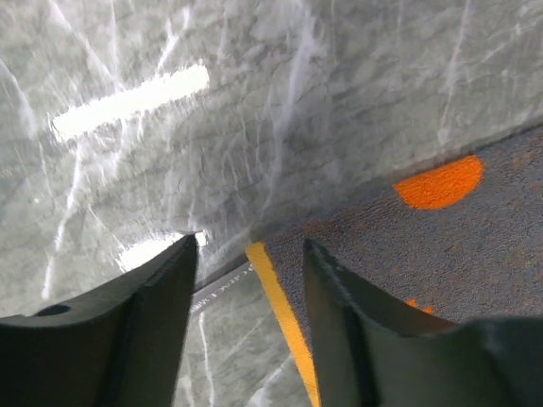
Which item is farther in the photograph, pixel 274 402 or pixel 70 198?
pixel 274 402

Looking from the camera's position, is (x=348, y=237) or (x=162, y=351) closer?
(x=162, y=351)

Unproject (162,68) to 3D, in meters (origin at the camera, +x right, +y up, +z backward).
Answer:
(-0.045, 0.056, -0.153)

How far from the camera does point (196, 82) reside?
156 mm

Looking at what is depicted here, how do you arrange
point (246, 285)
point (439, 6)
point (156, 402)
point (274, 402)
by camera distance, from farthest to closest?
1. point (274, 402)
2. point (246, 285)
3. point (439, 6)
4. point (156, 402)

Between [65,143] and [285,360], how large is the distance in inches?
6.23

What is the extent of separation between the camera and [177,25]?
148mm

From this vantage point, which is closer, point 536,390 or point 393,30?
point 536,390

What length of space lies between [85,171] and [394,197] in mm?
144

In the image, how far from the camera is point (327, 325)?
92mm

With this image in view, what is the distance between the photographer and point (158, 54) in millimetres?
151

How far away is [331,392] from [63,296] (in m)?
0.154

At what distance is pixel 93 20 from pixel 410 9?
130 mm

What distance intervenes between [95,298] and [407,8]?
15.8 centimetres

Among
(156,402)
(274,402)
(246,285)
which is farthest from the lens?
(274,402)

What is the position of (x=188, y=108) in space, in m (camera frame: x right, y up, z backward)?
(-0.036, 0.041, -0.159)

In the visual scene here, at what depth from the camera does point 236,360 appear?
0.670 feet

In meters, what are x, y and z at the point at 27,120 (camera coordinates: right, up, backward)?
(-0.105, 0.036, -0.155)

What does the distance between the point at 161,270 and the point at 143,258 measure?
0.082 m

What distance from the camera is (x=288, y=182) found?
174 mm

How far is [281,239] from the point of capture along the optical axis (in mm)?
176

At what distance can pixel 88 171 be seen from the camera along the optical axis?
16.4cm

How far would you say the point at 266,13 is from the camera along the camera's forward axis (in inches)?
5.89
